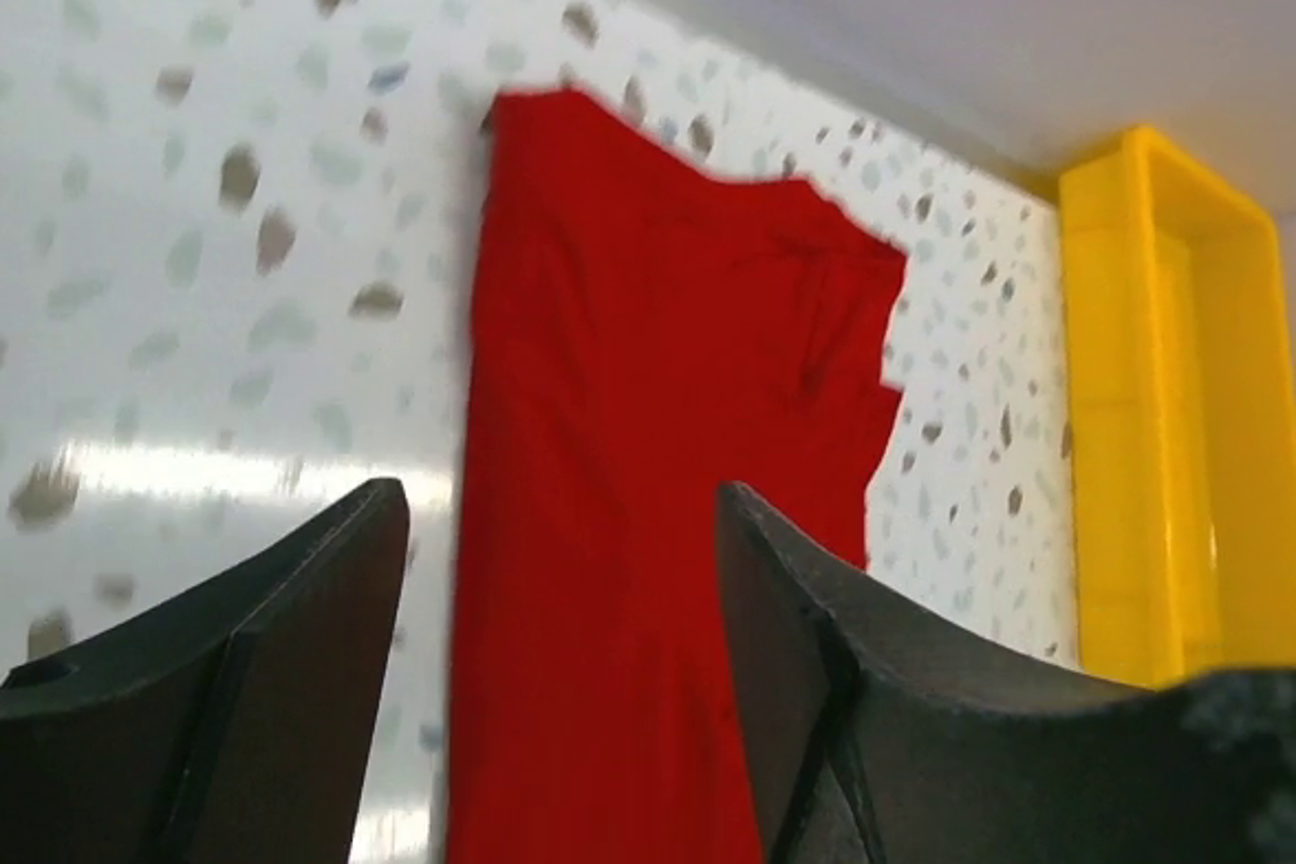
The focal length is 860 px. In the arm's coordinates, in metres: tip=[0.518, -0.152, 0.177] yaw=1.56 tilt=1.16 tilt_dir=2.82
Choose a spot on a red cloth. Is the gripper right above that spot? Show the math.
Red cloth: pixel (682, 325)
Where the gripper would land: (290, 519)
Offset right in the picture ≈ 0.164 m
Offset up in the picture ≈ 0.089 m
Picture right, in the arm's axes = (cos(yaw), sin(yaw)) = (cos(1.56), sin(1.56)) = (0.011, 1.000)
Picture up, in the arm's axes = (-sin(yaw), cos(yaw)) = (-1.000, 0.011)
Move = offset right × picture right + offset up × picture up = 0.164 × (0.011, 1.000) + 0.089 × (-1.000, 0.011) = (-0.087, 0.165) m
Target = tip + move = (0.518, -0.152) + (-0.087, 0.165) = (0.431, 0.013) m
Distance to move = √((-0.087)² + 0.165²) = 0.187 m
Lined up (within 0.02 m)? 0.187 ≥ 0.02, so no
